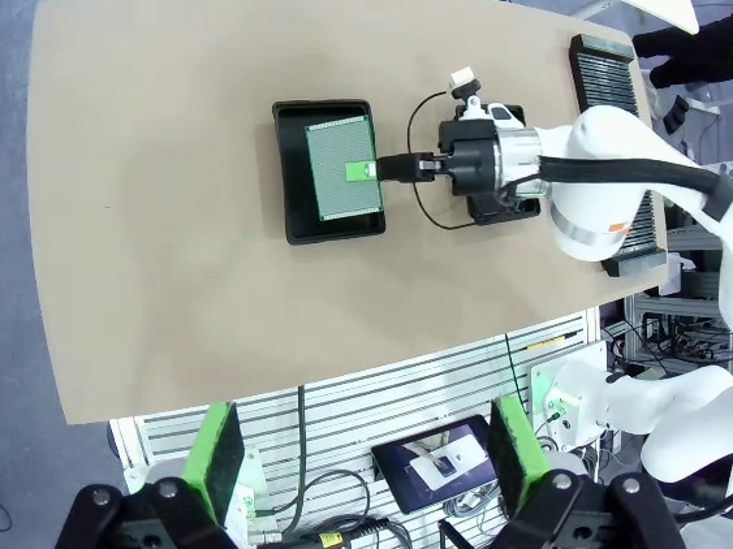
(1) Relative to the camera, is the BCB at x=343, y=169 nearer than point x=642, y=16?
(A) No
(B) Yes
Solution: B
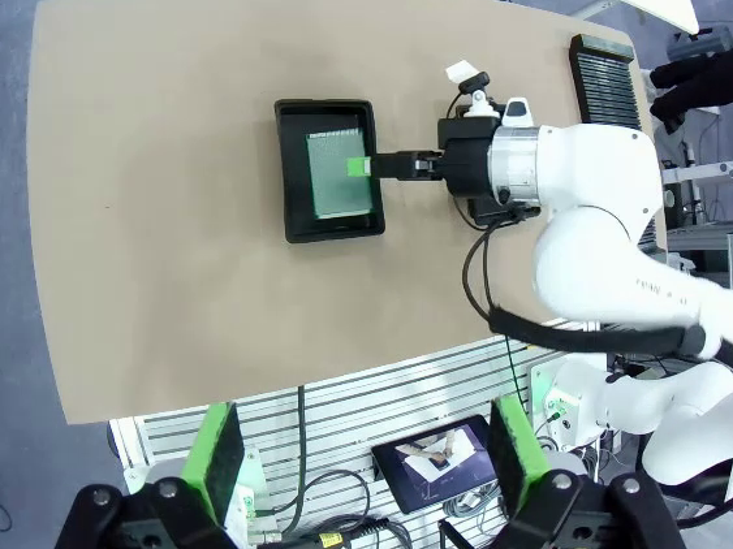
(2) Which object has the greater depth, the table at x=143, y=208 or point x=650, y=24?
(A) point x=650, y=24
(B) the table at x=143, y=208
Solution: A
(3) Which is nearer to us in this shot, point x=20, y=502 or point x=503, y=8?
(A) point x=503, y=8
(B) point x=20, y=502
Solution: A
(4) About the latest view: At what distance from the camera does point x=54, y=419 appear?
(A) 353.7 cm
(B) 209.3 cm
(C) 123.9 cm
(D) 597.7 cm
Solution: C
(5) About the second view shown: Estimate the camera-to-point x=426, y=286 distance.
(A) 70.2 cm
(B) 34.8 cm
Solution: A
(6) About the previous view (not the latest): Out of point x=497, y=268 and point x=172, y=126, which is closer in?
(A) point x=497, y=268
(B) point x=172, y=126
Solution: B
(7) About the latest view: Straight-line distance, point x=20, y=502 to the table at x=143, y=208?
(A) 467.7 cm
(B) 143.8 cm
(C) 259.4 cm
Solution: B
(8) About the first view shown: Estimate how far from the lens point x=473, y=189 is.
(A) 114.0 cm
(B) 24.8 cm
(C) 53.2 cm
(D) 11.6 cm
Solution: C
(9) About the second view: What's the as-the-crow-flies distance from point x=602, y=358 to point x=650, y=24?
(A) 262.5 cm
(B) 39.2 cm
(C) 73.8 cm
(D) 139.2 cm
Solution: A
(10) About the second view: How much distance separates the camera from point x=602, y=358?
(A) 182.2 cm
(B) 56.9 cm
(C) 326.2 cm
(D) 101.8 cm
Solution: D
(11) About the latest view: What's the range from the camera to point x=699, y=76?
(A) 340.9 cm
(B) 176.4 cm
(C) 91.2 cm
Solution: B
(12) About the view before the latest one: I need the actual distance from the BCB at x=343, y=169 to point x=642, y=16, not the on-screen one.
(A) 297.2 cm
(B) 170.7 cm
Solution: A
